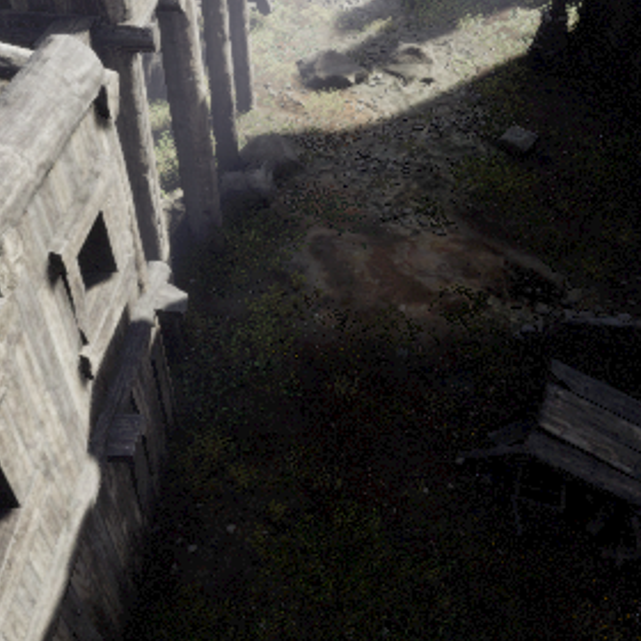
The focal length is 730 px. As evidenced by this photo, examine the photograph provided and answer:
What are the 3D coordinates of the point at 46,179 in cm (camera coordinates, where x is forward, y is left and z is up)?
(514, 199, 104)

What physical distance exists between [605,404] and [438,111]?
8714mm

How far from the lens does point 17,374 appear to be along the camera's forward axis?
194 inches

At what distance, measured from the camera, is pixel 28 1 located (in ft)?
24.3

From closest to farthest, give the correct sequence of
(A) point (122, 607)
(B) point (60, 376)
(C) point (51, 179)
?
1. (C) point (51, 179)
2. (B) point (60, 376)
3. (A) point (122, 607)

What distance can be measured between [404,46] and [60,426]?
1463 centimetres

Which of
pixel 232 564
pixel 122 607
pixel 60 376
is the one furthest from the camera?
pixel 232 564

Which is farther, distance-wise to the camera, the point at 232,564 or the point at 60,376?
the point at 232,564

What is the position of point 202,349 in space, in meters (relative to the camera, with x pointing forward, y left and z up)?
(10.93, 1.77, -0.37)

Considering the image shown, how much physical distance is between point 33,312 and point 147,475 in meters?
3.90

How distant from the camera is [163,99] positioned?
15912 mm

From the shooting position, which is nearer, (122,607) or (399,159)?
(122,607)

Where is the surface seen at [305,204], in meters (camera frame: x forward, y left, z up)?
(13.57, 0.31, 2.22)

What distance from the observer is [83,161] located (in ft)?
19.0

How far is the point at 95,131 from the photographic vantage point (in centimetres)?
599

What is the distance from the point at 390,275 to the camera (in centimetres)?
1232

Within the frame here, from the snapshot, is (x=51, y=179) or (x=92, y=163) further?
(x=92, y=163)

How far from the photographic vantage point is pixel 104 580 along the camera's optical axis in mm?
7032

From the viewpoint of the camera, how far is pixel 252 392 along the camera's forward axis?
34.8 ft

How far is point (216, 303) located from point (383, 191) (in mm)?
4446

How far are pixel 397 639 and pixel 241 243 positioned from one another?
6308 mm

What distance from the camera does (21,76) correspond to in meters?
5.16

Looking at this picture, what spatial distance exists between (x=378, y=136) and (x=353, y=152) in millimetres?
848
